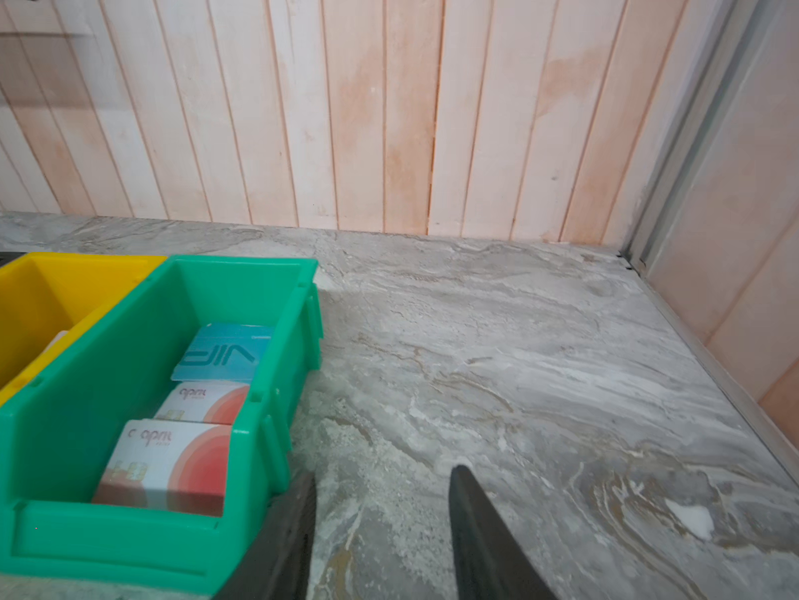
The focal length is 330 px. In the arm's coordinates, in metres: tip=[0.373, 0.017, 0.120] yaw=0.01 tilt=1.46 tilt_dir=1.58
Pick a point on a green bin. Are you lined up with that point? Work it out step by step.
Green bin: pixel (51, 534)
Spot straight below the gripper: below the image
Offset right in the image: about -0.147 m
Offset up in the image: about 0.019 m
Image right, in the arm's axes = (cos(yaw), sin(yaw)) = (cos(0.01), sin(0.01)) = (1.000, 0.010)
Image up, in the arm's axes = (-sin(yaw), cos(yaw)) = (-0.010, 1.000)
Move = offset right * image right + offset up * image up = -0.147 * (1.000, 0.010) + 0.019 * (-0.010, 1.000) = (-0.147, 0.018) m
Target = tip + move = (0.373, 0.017) + (-0.147, 0.018) = (0.226, 0.035) m
Distance to move = sqrt((-0.147)^2 + 0.018^2) = 0.148 m
Lined up (within 0.02 m)? 0.148 >= 0.02, so no
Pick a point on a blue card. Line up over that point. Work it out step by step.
Blue card: pixel (228, 346)
Spot straight below the gripper: below the image
Offset right in the image: about -0.118 m
Offset up in the image: about 0.147 m
Image right, in the arm's axes = (cos(yaw), sin(yaw)) = (cos(0.01), sin(0.01)) = (1.000, 0.010)
Image up, in the arm's axes = (-sin(yaw), cos(yaw)) = (-0.010, 1.000)
Move = offset right * image right + offset up * image up = -0.118 * (1.000, 0.010) + 0.147 * (-0.010, 1.000) = (-0.119, 0.146) m
Target = tip + move = (0.373, 0.017) + (-0.119, 0.146) = (0.254, 0.163) m
Distance to move = sqrt((-0.119)^2 + 0.146^2) = 0.188 m
Lined up before the move (within 0.02 m)? 0.188 >= 0.02, so no
